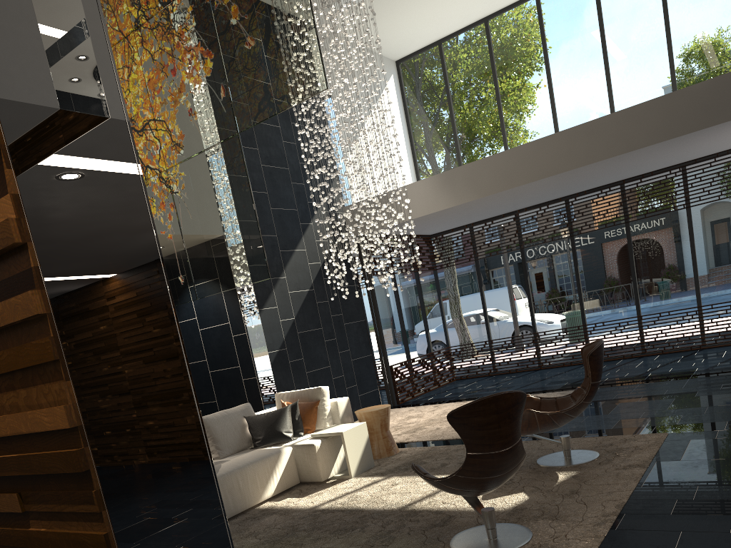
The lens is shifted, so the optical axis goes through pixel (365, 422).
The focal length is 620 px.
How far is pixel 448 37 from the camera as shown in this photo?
10.6 m

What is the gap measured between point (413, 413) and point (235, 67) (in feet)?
22.5

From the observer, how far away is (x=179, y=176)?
8.66 feet

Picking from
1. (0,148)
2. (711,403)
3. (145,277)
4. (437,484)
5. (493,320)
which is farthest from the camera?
(493,320)

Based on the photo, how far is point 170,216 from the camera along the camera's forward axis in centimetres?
273

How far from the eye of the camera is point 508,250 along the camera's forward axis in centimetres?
1089

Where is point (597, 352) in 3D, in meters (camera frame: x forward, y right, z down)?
(4.68, 1.77, -0.52)

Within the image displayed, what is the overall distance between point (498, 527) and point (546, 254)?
26.0ft

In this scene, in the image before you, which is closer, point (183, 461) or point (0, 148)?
point (0, 148)

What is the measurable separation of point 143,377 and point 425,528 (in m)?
2.95

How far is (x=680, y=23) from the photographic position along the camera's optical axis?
877 cm

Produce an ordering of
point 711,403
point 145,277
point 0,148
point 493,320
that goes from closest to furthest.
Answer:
point 0,148, point 145,277, point 711,403, point 493,320

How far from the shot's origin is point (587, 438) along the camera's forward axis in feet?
18.3

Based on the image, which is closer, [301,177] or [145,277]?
[145,277]

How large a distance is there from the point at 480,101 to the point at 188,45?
9426mm

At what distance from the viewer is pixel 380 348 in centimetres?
1007

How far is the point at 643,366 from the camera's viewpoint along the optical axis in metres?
9.08

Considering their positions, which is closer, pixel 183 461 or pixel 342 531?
pixel 183 461

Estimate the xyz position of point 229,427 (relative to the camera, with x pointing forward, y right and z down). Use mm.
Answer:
(6068, -1341, 59)

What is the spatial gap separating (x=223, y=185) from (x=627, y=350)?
913 centimetres

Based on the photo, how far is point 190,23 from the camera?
2412 mm

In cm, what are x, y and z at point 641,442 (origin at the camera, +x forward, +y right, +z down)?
(510, 229, 17)

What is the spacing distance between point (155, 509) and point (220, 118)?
1.75 m
